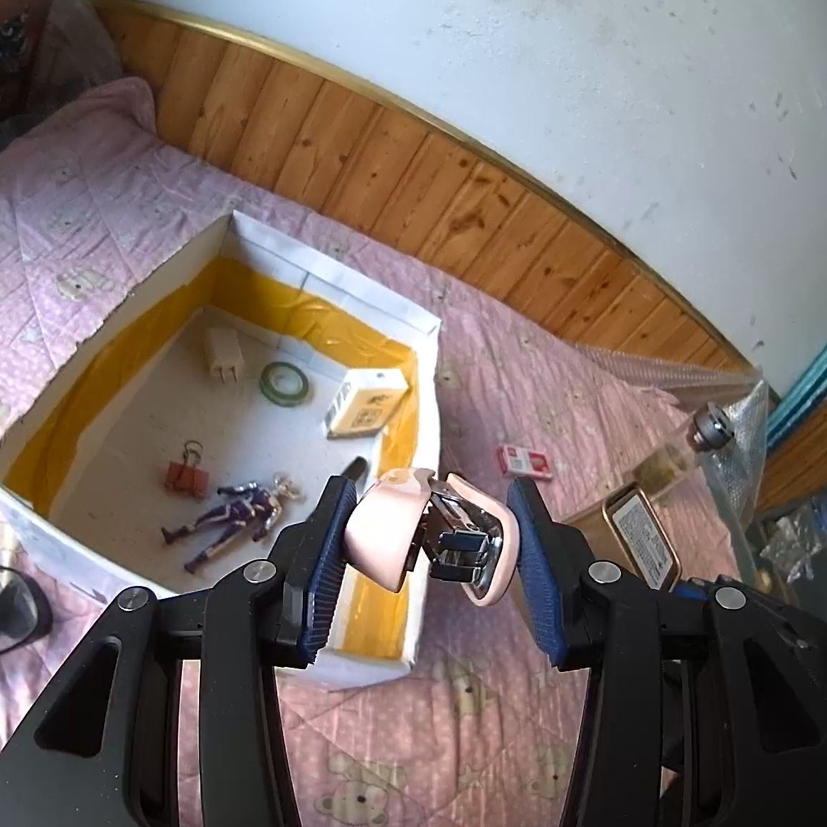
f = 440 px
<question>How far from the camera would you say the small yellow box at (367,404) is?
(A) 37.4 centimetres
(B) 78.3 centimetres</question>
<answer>A</answer>
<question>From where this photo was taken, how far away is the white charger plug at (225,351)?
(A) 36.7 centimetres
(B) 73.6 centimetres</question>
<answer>A</answer>
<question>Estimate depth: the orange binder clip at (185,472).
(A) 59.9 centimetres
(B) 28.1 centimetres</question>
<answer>B</answer>
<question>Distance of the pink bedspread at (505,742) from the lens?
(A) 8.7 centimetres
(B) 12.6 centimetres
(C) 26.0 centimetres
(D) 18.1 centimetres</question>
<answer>C</answer>
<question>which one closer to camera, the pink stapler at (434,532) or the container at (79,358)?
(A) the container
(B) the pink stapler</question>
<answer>B</answer>
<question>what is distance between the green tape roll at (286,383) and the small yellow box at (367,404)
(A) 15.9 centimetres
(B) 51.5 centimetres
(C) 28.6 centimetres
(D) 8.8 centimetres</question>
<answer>D</answer>
